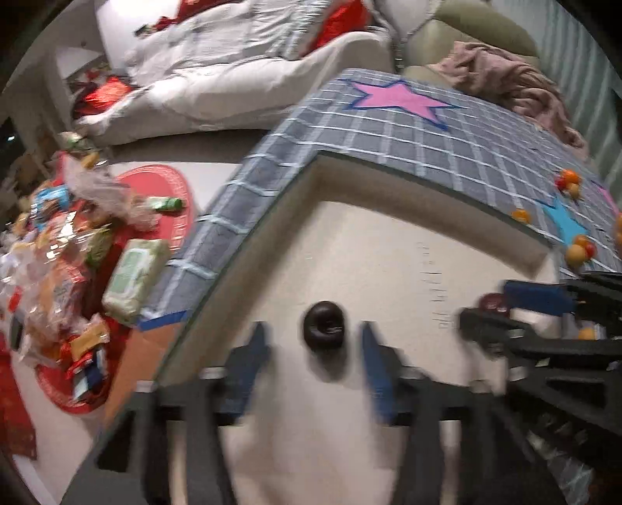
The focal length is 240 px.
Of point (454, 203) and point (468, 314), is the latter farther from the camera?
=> No
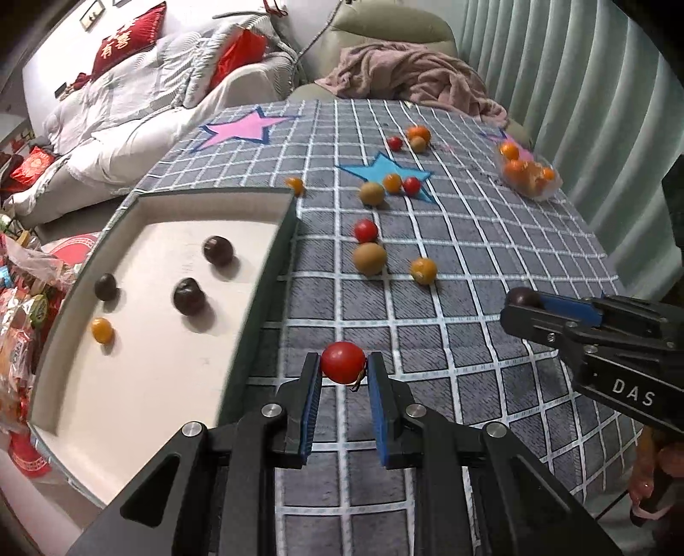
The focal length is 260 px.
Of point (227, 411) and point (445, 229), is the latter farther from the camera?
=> Yes
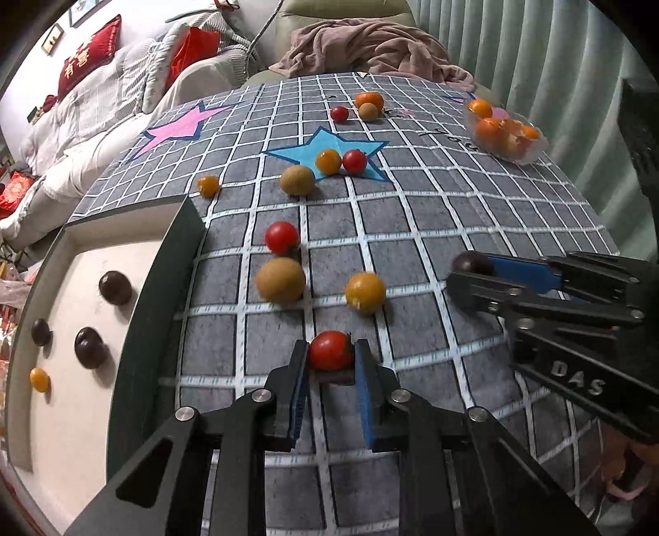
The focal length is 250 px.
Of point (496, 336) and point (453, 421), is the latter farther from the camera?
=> No
